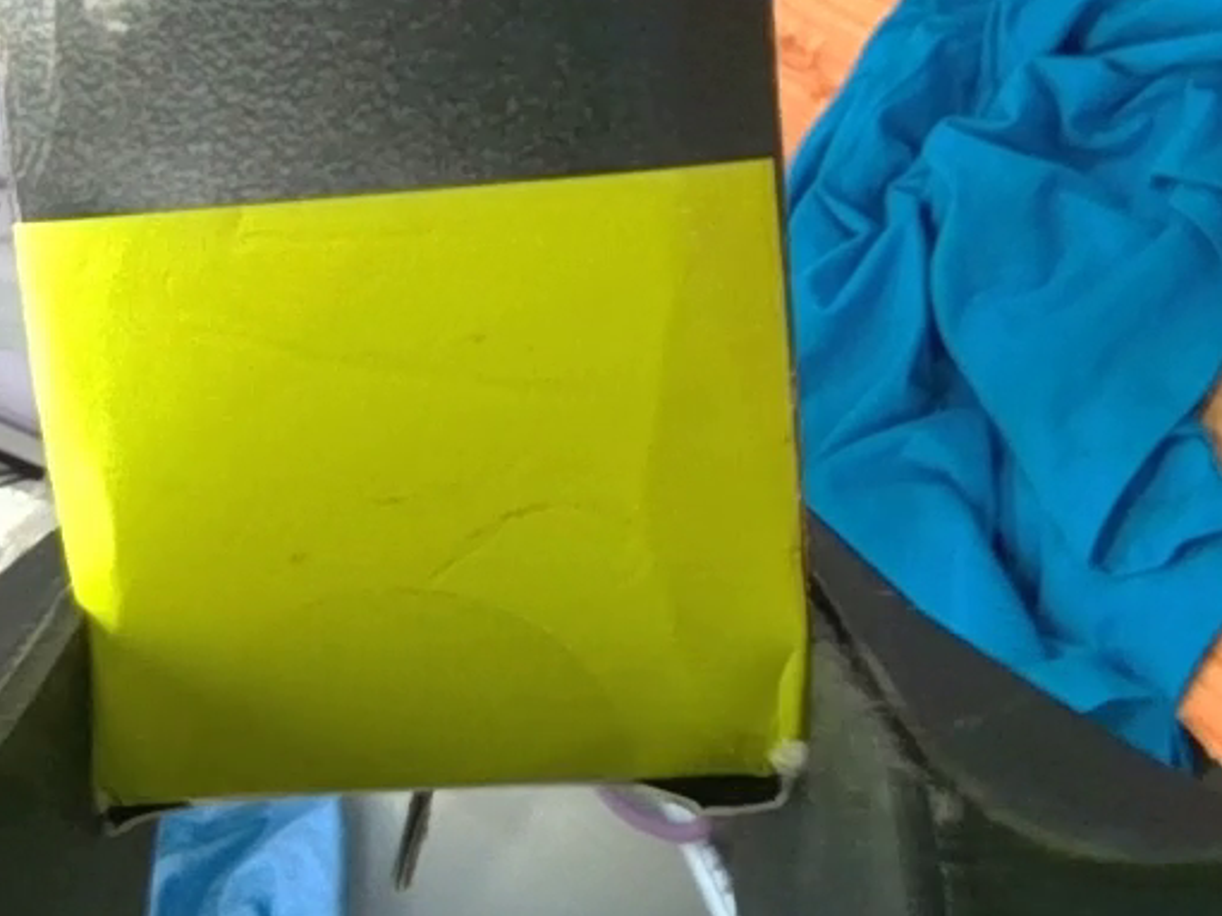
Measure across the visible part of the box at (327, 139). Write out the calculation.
Actual size: about 5.0 cm
Edge pixels: (13, 157), (775, 114)
Apparent size = sqrt((775 - 13)^2 + (157 - 114)^2) = 763 px
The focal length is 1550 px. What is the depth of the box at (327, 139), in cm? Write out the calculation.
Depth = focal length * actual size / apparent size = 1550 * 5.0 / 763 = 10.2 cm
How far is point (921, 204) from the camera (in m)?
0.55
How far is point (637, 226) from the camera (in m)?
0.10
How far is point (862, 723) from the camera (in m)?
0.09
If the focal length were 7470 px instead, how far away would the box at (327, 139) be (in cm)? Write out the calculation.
Depth = focal length * actual size / apparent size = 7470 * 5.0 / 763 = 49.0 cm
